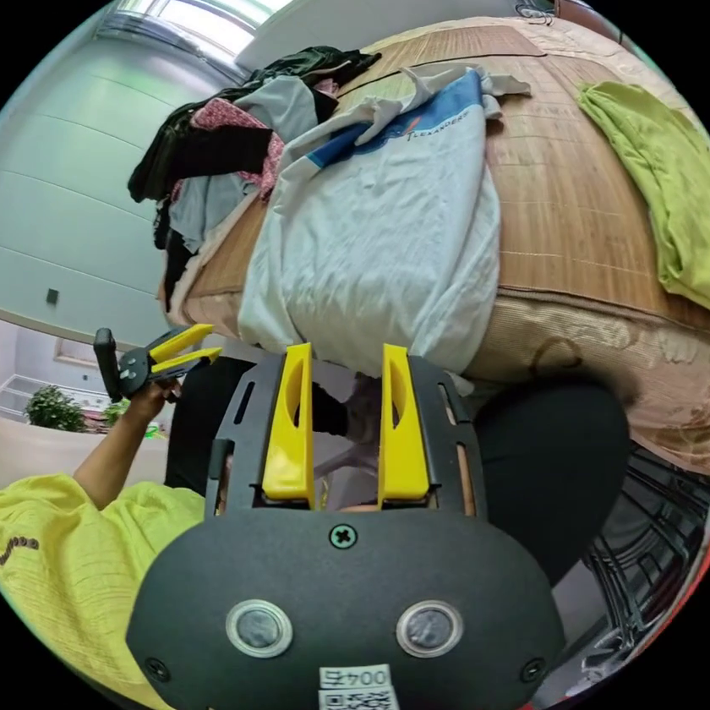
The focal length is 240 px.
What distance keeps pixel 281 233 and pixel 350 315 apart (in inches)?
10.76

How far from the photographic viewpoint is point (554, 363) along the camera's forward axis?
0.589ft

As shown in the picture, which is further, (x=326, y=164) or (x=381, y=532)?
(x=326, y=164)

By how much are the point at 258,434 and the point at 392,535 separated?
5.2 centimetres

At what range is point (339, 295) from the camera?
31.4cm

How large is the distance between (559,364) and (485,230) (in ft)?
0.523

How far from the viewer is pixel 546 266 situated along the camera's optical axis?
17.7cm

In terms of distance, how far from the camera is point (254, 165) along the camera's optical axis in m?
0.549

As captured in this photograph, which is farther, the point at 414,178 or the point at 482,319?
the point at 414,178

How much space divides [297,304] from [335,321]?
80 mm

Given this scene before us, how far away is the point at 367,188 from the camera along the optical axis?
1.091ft

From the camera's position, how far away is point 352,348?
327mm

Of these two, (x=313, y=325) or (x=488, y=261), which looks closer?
(x=488, y=261)

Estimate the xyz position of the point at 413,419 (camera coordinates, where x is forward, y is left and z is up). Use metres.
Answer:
(0.080, -0.021, -0.023)

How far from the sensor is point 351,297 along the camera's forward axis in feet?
0.993

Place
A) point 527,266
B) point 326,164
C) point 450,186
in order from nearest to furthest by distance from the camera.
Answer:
point 527,266
point 450,186
point 326,164

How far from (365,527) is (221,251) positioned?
83.2 cm

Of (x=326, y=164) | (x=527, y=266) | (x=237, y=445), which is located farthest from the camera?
(x=326, y=164)

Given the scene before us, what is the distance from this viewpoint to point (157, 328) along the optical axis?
5.580 ft

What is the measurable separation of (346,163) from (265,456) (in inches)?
20.70

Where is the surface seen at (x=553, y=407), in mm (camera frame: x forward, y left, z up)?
(165, -178, -46)

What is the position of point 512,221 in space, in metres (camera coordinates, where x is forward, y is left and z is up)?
(0.202, -0.173, 0.146)

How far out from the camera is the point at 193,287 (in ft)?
2.409
